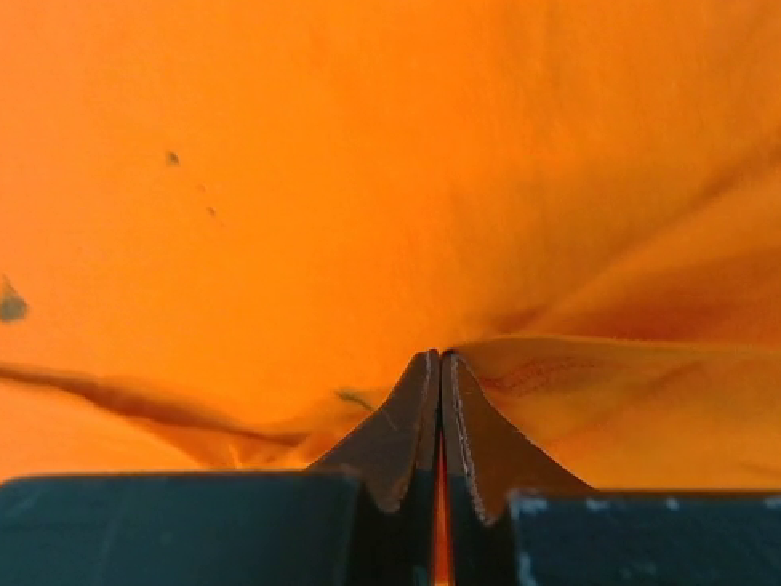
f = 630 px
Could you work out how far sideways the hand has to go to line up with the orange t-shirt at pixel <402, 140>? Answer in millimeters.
left 10
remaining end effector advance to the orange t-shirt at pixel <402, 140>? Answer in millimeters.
47
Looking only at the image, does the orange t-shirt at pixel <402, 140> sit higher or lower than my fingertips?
higher
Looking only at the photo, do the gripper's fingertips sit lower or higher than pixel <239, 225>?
lower
